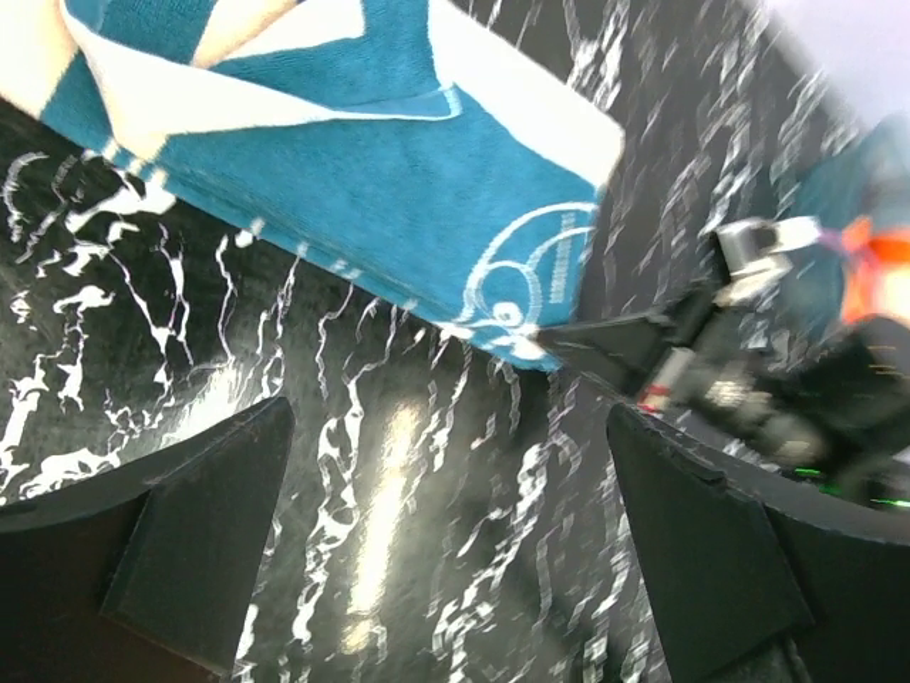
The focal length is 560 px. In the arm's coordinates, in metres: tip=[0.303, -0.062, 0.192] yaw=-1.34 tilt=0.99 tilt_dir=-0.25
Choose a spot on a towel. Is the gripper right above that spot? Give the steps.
Towel: at (380, 138)
Spot straight below the gripper: (253, 371)
Gap right in the image ≈ 0.069 m
Gap up in the image ≈ 0.138 m
Image right, in the arm's axes = (cos(yaw), sin(yaw)) = (cos(-1.34), sin(-1.34)) = (0.229, -0.973)
Image up, in the arm's axes = (-sin(yaw), cos(yaw)) = (0.973, 0.229)
Move = gap right * image right + gap up * image up = 0.069 * (0.229, -0.973) + 0.138 * (0.973, 0.229) = (0.150, -0.036) m
Goal = tip + move = (0.303, -0.062) + (0.150, -0.036) = (0.453, -0.098) m
Distance to move = sqrt(0.150^2 + (-0.036)^2) = 0.154 m
Lined up (within 0.02 m)? 0.154 >= 0.02, so no
